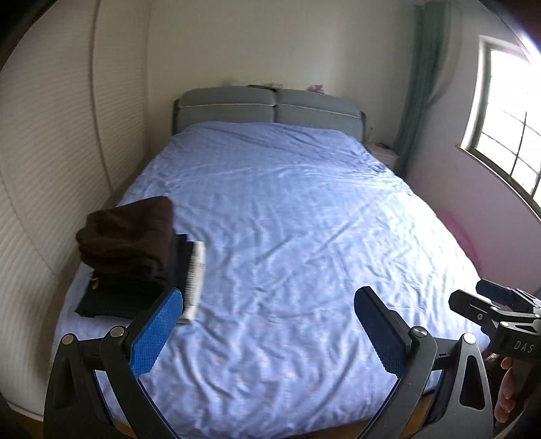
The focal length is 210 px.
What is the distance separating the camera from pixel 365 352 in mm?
414

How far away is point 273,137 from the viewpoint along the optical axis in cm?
147.8

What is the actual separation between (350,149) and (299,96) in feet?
2.547

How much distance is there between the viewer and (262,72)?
1.708 metres

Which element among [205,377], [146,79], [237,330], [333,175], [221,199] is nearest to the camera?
[205,377]

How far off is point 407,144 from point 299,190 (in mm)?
2082

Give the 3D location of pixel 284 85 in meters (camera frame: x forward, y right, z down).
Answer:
(1.827, 0.188, -1.583)

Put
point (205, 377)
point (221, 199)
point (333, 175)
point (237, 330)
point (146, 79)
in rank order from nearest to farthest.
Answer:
point (205, 377)
point (237, 330)
point (221, 199)
point (333, 175)
point (146, 79)

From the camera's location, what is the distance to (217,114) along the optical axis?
5.347 ft

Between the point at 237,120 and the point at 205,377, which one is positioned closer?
the point at 205,377

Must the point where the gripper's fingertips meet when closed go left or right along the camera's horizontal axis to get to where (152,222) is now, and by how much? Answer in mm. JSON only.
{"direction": "left", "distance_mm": 246}

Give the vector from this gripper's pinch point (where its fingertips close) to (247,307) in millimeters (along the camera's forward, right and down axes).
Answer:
(365, -48, 155)

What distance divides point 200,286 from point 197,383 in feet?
0.840

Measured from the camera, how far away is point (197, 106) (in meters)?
1.586

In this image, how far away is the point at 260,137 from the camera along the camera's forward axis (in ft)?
4.775

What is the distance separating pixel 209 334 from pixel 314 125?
1935 mm

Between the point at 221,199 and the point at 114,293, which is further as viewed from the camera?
the point at 221,199

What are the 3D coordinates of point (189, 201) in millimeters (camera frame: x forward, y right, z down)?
(808, -317, -128)

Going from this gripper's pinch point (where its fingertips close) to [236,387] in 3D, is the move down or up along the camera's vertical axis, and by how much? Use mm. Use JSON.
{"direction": "down", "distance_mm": 296}

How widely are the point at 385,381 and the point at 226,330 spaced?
1.400 ft

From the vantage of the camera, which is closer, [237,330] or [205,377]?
[205,377]

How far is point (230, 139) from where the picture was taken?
138.6 cm

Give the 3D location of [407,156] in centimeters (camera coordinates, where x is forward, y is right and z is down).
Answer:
(205.5, 178.3, -95.8)

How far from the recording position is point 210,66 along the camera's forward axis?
1.579m

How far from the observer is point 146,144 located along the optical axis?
6.222 feet

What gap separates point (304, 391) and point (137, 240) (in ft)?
1.558

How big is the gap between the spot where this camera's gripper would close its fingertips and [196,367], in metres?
0.384
